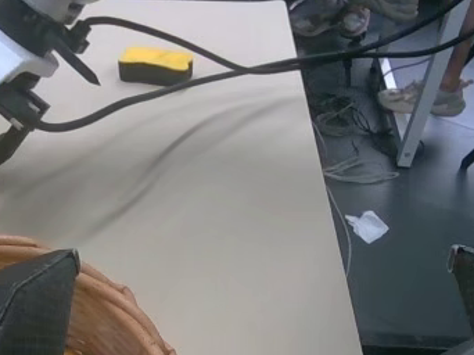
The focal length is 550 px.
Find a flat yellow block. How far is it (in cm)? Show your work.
Position in the image: (155, 65)
Endpoints: (118, 63), (191, 69)
Size in the image = sqrt((191 - 118)^2 + (69 - 63)^2) = 73 px
True size ≈ 6.8 cm
Distance from the camera = focal length * true size / size in the image = 550 * 6.8 / 73 = 51.2 cm
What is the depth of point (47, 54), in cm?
35.8
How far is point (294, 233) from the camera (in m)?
0.387
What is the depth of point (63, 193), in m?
0.406
